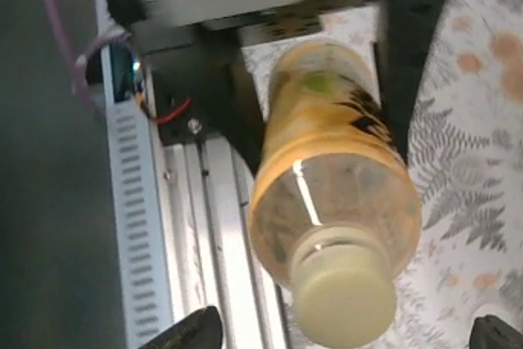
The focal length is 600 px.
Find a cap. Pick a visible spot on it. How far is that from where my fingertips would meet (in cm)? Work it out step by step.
Where the fingertips would meet: at (344, 326), depth ≈ 14.9 cm
Cap: at (343, 293), depth ≈ 16.6 cm
Forward = object depth - fingertip depth = 16.6 - 14.9 = 1.7 cm
Right of the fingertips ≈ -0.1 cm
Down from the fingertips ≈ -0.7 cm
Distance = √(forward² + right² + down²) = √(1.7² + (-0.1)² + (-0.7)²) = 1.8 cm
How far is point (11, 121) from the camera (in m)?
0.578
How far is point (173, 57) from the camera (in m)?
0.198
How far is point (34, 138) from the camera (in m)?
0.570
